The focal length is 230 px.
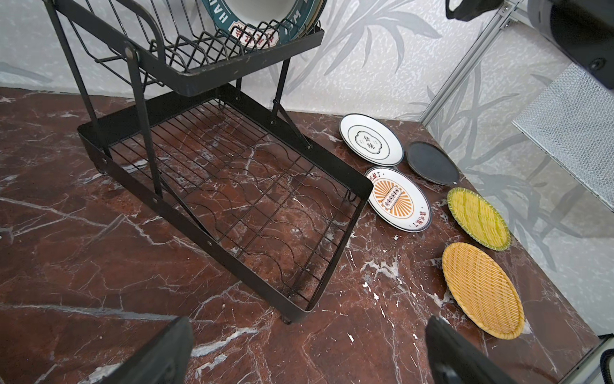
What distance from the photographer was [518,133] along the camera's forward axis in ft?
2.20

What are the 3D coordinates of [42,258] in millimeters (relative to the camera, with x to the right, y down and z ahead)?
(-325, 77, 289)

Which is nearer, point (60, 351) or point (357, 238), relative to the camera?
point (60, 351)

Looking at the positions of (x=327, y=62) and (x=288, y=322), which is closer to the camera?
(x=288, y=322)

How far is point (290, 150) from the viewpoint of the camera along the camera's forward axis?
21.93 inches

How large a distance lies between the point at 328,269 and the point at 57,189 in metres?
0.41

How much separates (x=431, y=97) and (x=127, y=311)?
995 mm

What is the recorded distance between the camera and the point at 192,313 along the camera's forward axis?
0.30 metres

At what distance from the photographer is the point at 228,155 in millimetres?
488

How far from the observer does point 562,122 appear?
1.908ft

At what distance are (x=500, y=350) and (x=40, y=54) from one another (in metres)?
0.97

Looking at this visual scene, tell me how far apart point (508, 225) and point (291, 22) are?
80.2 centimetres

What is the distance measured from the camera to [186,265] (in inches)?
13.25

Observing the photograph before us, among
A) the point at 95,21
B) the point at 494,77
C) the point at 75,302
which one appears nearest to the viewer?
the point at 95,21

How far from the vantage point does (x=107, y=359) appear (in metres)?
0.26

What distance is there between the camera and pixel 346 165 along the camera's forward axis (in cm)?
48.2

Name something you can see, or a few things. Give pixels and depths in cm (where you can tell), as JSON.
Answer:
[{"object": "white plate", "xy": [371, 139], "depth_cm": 68.7}, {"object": "black wire dish rack", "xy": [226, 191]}, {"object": "dark blue plate", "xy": [432, 163], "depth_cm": 70.8}, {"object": "sunburst plate", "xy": [397, 199], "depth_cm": 56.5}]

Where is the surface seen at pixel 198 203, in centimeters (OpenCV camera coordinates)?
(-18.4, 1.9, 40.1)
